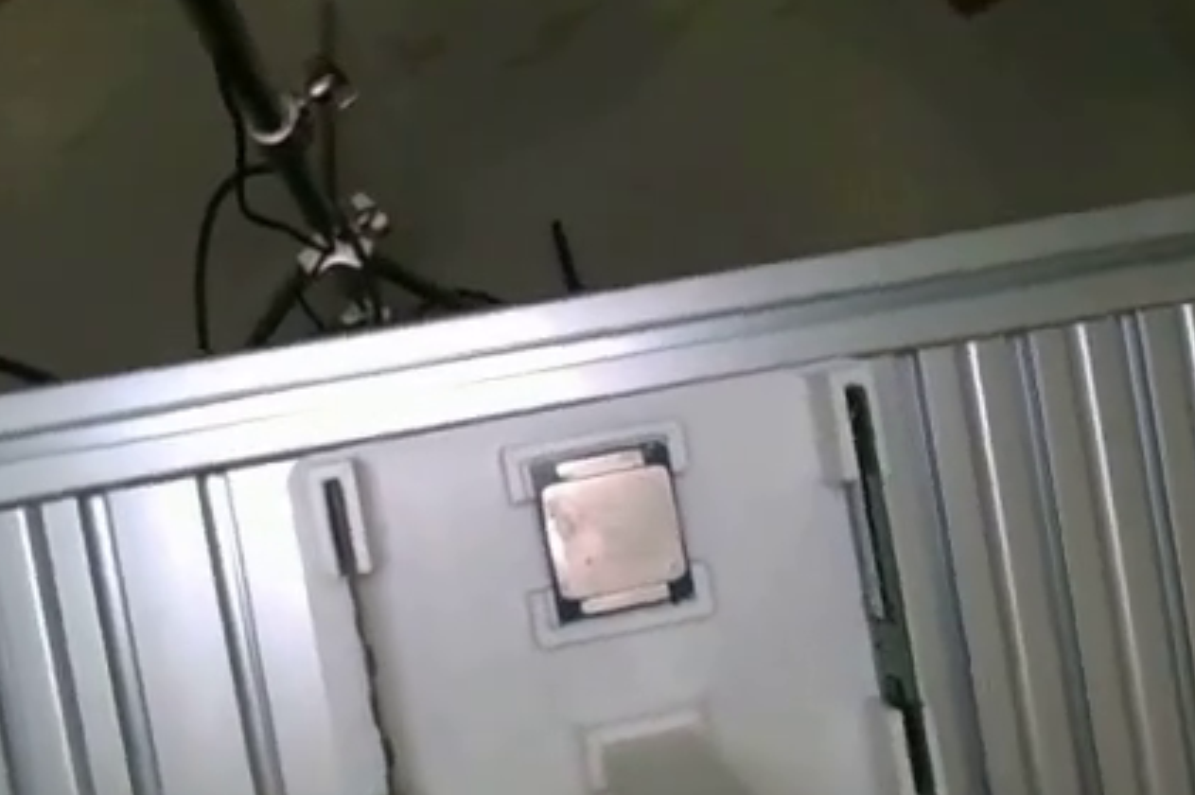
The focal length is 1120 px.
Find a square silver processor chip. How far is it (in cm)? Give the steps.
Location: (608, 506)
Opposite edges: (599, 455), (627, 609)
Size in pixels = √((627 − 599)² + (609 − 455)²) = 157 px
Physical size ≈ 4.9 cm
Depth = focal length × physical size ÷ size in pixels = 1120 × 4.9 ÷ 157 = 35.0 cm
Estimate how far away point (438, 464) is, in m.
0.362
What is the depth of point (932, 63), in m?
1.245
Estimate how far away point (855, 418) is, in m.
0.351
